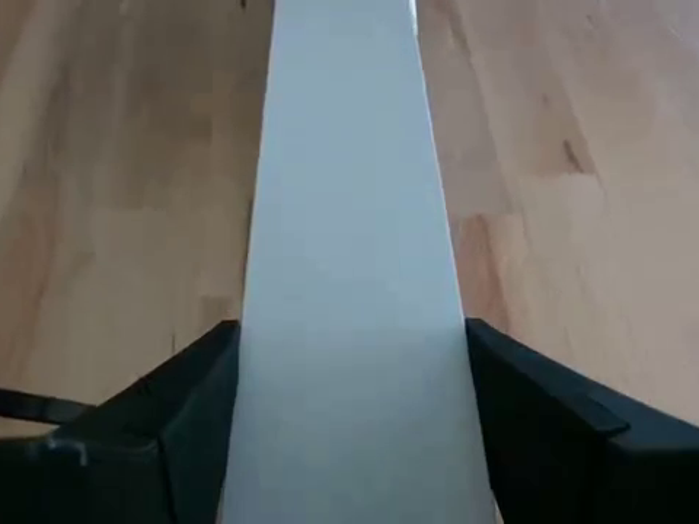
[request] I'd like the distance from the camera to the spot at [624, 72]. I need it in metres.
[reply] Estimated at 0.256 meters.
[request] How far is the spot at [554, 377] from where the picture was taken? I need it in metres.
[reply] It's roughly 0.080 meters from the lens.
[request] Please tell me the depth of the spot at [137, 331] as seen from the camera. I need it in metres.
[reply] It's roughly 0.167 meters from the lens.
